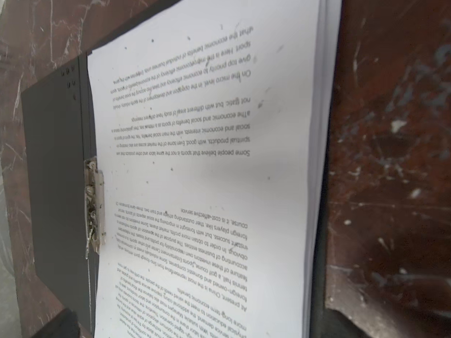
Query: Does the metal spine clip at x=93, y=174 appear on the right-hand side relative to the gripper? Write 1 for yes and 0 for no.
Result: 0
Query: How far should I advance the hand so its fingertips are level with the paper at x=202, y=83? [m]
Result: 0.099 m
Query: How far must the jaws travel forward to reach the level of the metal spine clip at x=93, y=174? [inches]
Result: 6.9 in
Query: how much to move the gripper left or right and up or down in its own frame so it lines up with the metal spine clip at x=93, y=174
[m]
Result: left 0.107 m, then down 0.025 m
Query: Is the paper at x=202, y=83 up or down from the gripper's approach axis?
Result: up
